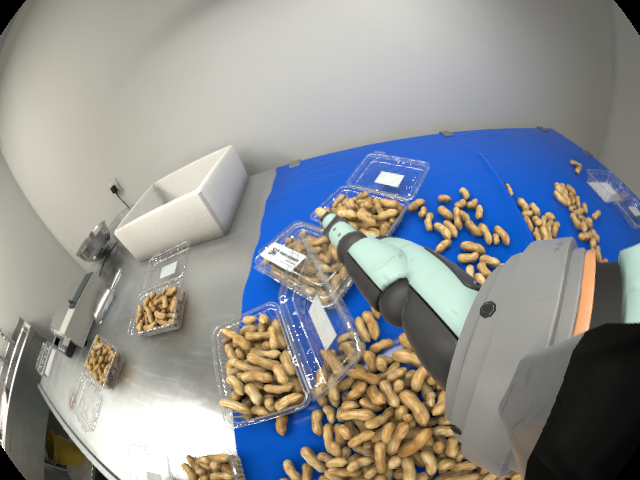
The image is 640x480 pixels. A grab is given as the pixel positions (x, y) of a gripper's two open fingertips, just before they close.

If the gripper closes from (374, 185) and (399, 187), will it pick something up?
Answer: No

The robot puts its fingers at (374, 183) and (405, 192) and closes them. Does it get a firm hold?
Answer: Yes

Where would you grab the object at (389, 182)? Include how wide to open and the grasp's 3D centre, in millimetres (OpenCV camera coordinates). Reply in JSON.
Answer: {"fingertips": [[377, 184], [404, 190]], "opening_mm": 72, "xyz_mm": [168, -126, 517]}

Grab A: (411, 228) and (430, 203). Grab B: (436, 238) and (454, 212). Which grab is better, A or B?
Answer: B

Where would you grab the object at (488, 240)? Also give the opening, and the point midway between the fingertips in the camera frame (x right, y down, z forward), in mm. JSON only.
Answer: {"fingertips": [[437, 218], [471, 216]], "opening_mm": 74, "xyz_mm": [267, -45, 399]}

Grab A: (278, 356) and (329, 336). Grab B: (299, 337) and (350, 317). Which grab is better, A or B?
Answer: B

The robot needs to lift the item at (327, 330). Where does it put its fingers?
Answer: [[309, 334], [340, 319]]

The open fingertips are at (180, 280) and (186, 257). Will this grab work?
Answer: No

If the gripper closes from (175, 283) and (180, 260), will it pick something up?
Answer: Yes

